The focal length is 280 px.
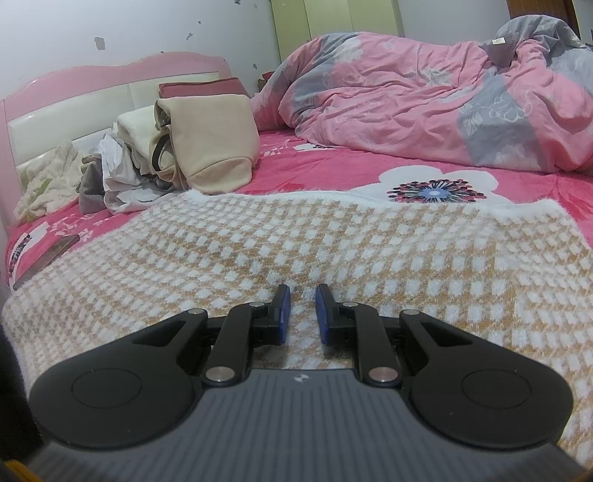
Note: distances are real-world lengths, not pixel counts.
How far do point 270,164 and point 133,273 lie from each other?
1.619 ft

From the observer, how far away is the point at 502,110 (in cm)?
37.8

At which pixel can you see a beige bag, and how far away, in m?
(211,145), 0.520 m

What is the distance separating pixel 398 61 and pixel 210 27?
1.470 metres

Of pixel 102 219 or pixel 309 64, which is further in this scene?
pixel 309 64

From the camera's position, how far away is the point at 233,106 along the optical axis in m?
0.595

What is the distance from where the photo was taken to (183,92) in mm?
1250

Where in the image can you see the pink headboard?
(74, 93)

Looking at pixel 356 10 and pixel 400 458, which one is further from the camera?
pixel 356 10

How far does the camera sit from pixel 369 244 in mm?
149

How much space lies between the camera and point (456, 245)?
0.136 metres

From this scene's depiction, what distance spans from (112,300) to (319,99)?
857mm

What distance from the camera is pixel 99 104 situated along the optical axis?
2.975 feet

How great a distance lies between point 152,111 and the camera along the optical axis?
53.1 cm

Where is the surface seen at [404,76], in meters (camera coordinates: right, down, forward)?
(0.314, -0.467, 0.712)

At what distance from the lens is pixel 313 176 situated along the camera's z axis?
1.633 ft

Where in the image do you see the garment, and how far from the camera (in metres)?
(334, 241), 0.156 metres

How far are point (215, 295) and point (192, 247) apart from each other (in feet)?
0.160

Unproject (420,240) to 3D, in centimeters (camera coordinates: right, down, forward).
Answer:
(6.7, 0.6, 14.5)

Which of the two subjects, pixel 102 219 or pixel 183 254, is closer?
pixel 183 254
